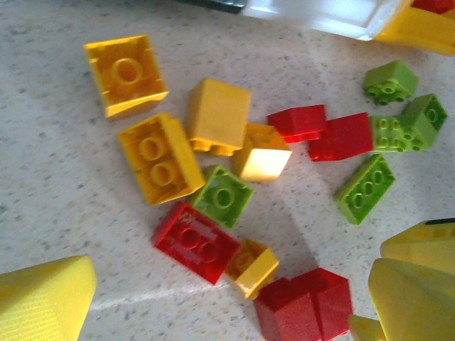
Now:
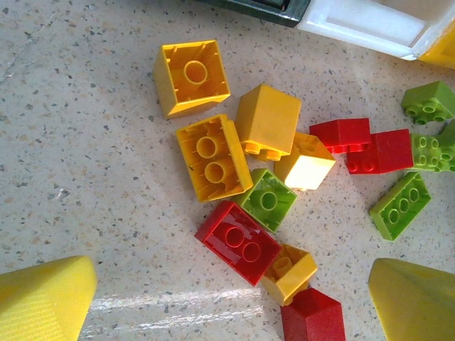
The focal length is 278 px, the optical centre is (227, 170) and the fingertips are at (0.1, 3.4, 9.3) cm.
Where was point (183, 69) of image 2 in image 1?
[112, 69]
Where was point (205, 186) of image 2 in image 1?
[154, 189]
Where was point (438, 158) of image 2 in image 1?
[400, 139]
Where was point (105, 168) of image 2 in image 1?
[45, 179]
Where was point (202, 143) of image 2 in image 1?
[146, 144]
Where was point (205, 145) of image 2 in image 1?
[150, 146]
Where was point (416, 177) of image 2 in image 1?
[380, 159]
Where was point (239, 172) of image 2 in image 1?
[187, 173]
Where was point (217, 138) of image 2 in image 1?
[161, 139]
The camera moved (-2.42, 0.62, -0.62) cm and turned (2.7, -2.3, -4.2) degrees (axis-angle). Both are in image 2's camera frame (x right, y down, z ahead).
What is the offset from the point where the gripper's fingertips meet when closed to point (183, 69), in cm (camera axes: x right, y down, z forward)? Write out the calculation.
In image 1: (112, 69)
Lens distortion: small
With the camera's turn undone = (112, 69) rotated by (-2.7, 2.3, 4.2) degrees = (134, 78)
Parallax in x = 134 - 183 = -49 px
Pixels from centre = 134 - 227 = -93 px
Depth = (focal length * move right - pixels from centre * move ahead) / parallax = (278 * (-2.42) - (-93) * (-0.62)) / (-49) = (-672.76 - 57.66) / (-49) = -730.42 / (-49) = 14.9 cm
Right of the camera = (x - centre x) * depth / focal length = (183 - 227) * 14.9 / 278 = -2.4 cm
Down from the camera = (y - centre y) * depth / focal length = (69 - 170) * 14.9 / 278 = -5.4 cm
Offset = (right, down, depth) - fingertips = (-2.4, -5.4, 14.9) - (0.1, 3.4, 9.3) = (-2.5, -8.8, 5.6) cm
Between the fingers? no
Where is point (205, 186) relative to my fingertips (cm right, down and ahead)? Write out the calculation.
In image 1: (154, 189)
Lens distortion: small
With the camera's turn undone = (154, 189) rotated by (-2.7, 2.3, 4.2) degrees = (164, 197)
Parallax in x = 164 - 205 = -41 px
Pixels from centre = 164 - 227 = -63 px
Depth = (focal length * move right - pixels from centre * move ahead) / parallax = (278 * (-2.42) - (-63) * (-0.62)) / (-41) = (-672.76 - 39.06) / (-41) = -711.82 / (-41) = 17.4 cm
Right of the camera = (x - centre x) * depth / focal length = (205 - 227) * 17.4 / 278 = -1.4 cm
Down from the camera = (y - centre y) * depth / focal length = (186 - 170) * 17.4 / 278 = 1.0 cm
Offset = (right, down, depth) - fingertips = (-1.4, 1.0, 17.4) - (0.1, 3.4, 9.3) = (-1.5, -2.4, 8.1) cm
Between the fingers? no
